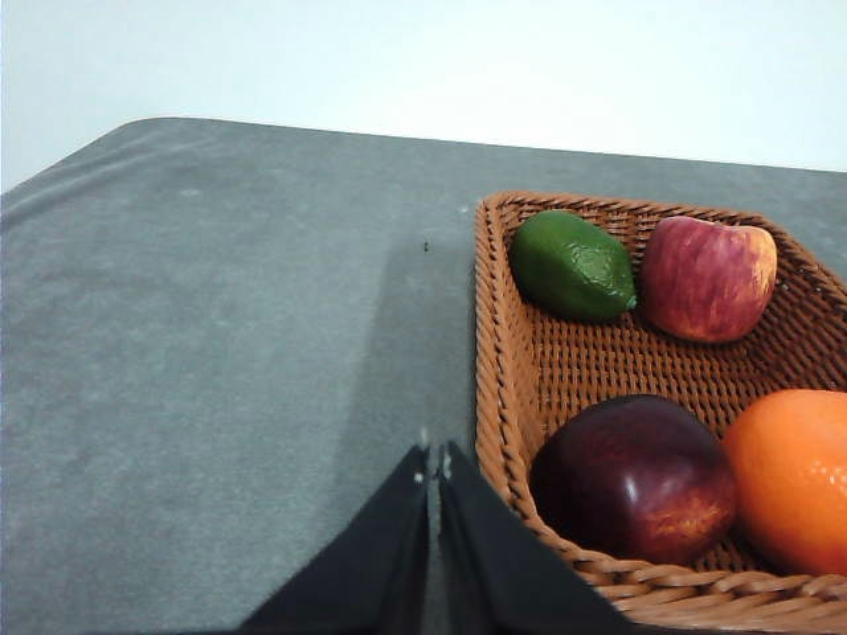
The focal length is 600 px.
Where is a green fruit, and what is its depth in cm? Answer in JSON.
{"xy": [572, 270], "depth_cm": 34.6}
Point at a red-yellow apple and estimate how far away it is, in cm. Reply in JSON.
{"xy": [707, 277], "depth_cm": 32.3}
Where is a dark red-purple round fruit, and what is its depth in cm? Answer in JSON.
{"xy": [633, 482], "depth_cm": 19.4}
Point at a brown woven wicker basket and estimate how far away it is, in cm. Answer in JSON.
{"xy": [545, 367], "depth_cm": 33.2}
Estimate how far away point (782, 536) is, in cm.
20.7
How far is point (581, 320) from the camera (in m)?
0.363
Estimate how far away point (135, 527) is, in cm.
24.1
